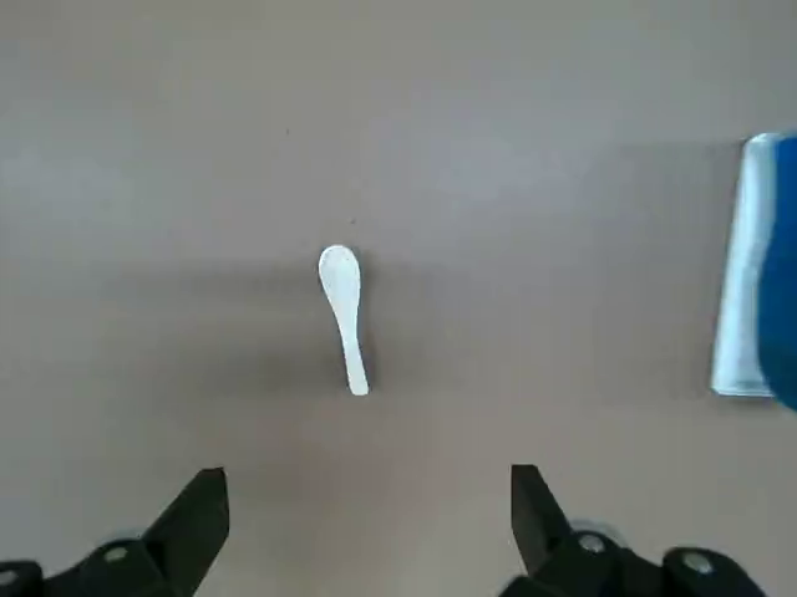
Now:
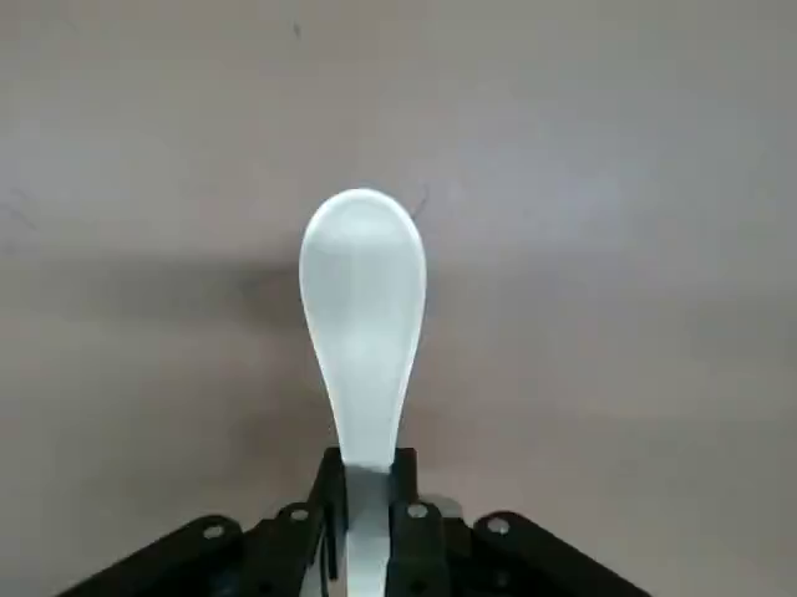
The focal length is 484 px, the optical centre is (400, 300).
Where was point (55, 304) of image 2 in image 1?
[162, 275]
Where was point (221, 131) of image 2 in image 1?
[245, 175]
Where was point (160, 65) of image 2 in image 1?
[210, 142]
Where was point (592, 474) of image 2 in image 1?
[463, 349]
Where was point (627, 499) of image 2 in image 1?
[484, 362]
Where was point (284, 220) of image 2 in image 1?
[283, 220]
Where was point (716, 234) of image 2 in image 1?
[517, 211]
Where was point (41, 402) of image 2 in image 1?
[158, 330]
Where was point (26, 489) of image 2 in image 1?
[154, 379]
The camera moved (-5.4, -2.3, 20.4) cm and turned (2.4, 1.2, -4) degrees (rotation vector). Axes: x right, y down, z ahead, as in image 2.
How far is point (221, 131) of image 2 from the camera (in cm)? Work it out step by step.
In image 1: (245, 175)
Lens distortion: small
With the camera's turn undone = (245, 175) rotated by (-2.4, -1.2, 4) degrees = (244, 185)
Shift in y = 185 - 131 = 54 px
Pixels from centre = 185 - 300 = -115 px
Depth = (focal length * move down - pixels from centre * move ahead) / shift = (484 * (-2.3) - (-115) * 20.4) / 54 = (-1113.2 - (-2346)) / 54 = 1232.8 / 54 = 22.8 cm
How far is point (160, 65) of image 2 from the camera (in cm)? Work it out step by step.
In image 1: (210, 142)
Lens distortion: small
With the camera's turn undone = (210, 142) rotated by (-2.4, -1.2, 4) degrees = (212, 150)
Shift in y = 150 - 65 = 85 px
Pixels from centre = 150 - 300 = -150 px
Depth = (focal length * move down - pixels from centre * move ahead) / shift = (484 * (-2.3) - (-150) * 20.4) / 85 = (-1113.2 - (-3060)) / 85 = 1946.8 / 85 = 22.9 cm
